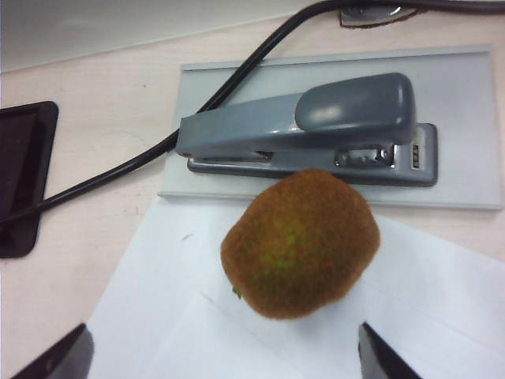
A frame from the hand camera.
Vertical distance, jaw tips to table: 9.4 centimetres.
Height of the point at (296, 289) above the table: 5.0 centimetres.
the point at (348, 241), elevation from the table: 4.3 centimetres.
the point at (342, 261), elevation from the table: 4.3 centimetres.
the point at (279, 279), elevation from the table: 5.1 centimetres.
